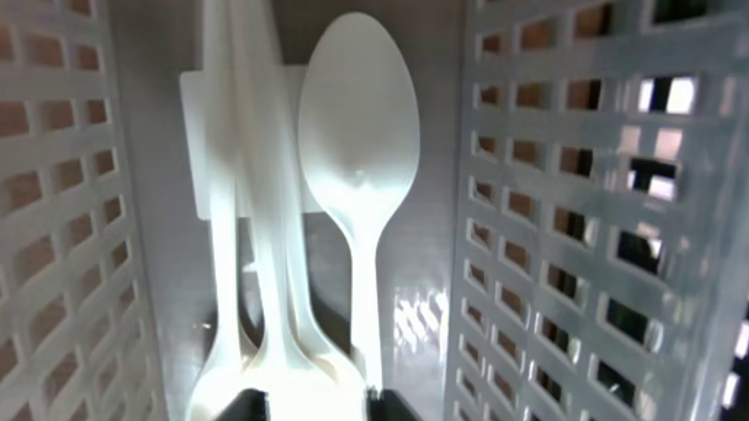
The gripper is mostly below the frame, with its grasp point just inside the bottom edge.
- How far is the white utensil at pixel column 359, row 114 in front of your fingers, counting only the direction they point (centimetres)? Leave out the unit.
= 7.5
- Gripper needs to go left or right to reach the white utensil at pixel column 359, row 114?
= right
